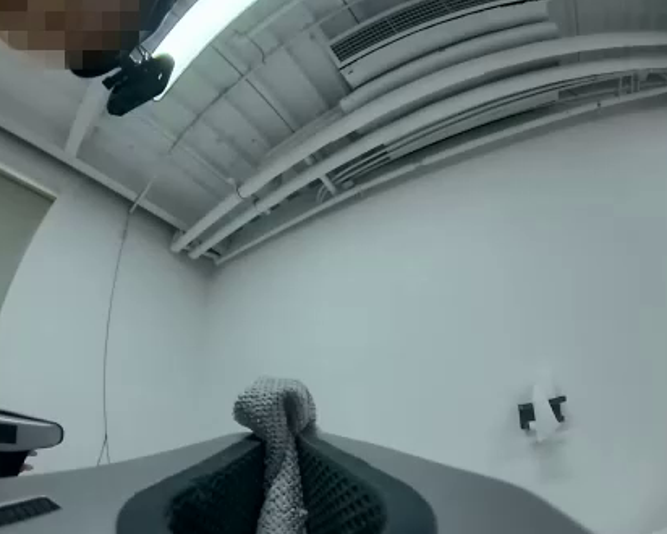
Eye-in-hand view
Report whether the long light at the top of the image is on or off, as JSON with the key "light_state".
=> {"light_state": "on"}
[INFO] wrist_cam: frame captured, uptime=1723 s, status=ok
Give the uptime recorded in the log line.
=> 1723 s
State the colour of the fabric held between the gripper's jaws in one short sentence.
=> The fabric is grey.
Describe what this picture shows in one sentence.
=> A gripper holds a piece of textured cloth in a room with plain pale walls and exposed pipes along the ceiling.
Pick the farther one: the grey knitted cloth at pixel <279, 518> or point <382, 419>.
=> Point <382, 419>, I'd say.
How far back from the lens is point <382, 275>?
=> 160cm or so.
